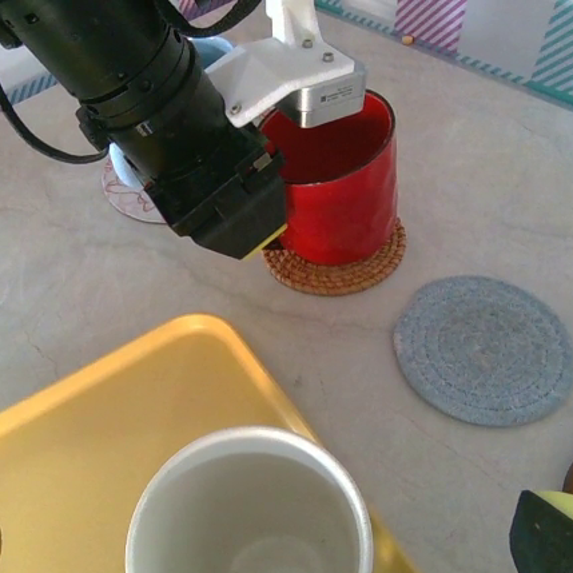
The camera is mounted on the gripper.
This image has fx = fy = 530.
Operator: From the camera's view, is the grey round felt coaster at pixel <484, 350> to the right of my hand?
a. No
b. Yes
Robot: b
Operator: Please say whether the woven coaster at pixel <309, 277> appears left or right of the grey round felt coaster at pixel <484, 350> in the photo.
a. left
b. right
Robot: a
